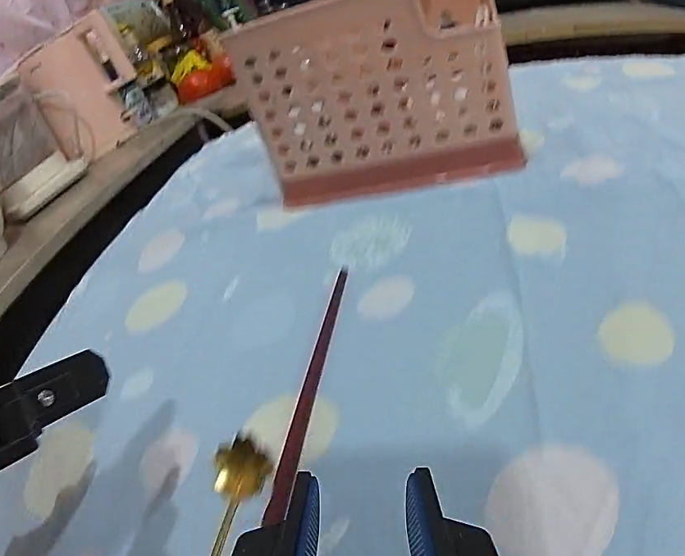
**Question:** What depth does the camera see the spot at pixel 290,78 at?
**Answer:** Approximately 0.332 m.

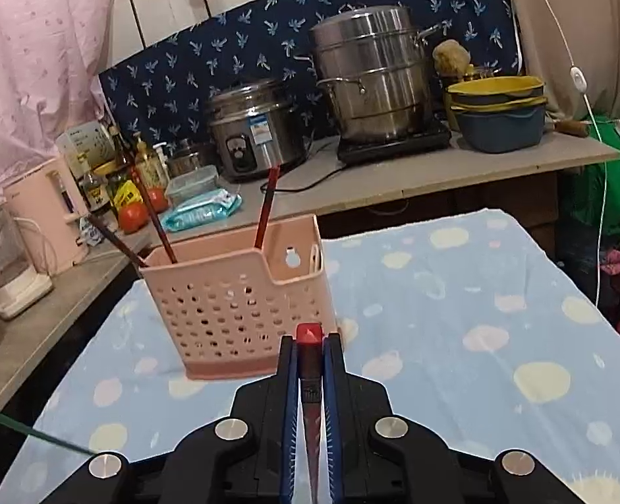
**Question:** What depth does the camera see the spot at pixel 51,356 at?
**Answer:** Approximately 0.587 m.

